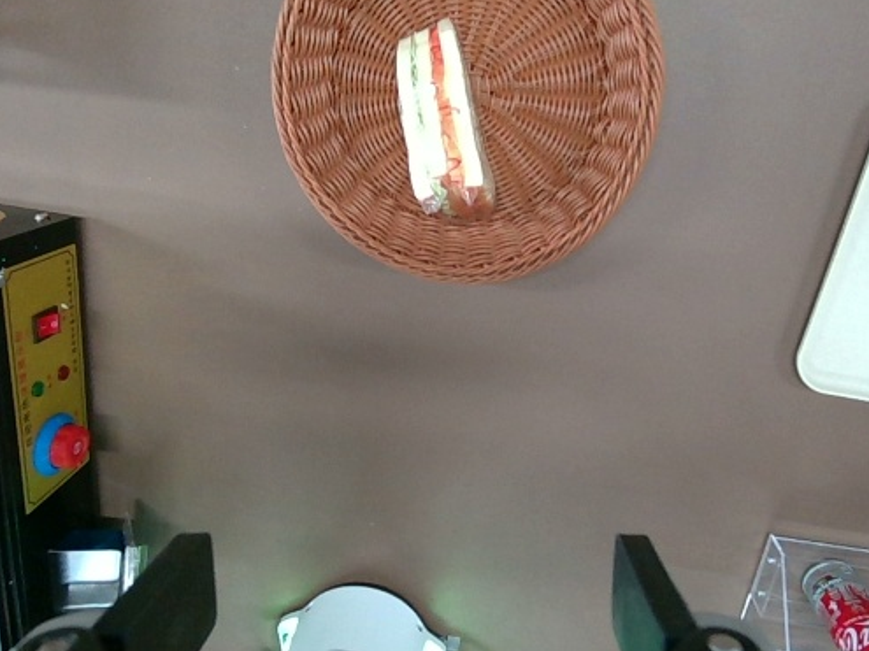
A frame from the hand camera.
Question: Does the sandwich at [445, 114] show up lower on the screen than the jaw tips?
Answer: No.

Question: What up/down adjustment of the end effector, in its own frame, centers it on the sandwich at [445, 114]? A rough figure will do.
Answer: 0.15 m up.

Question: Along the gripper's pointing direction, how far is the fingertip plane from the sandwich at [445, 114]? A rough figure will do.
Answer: 0.34 m.

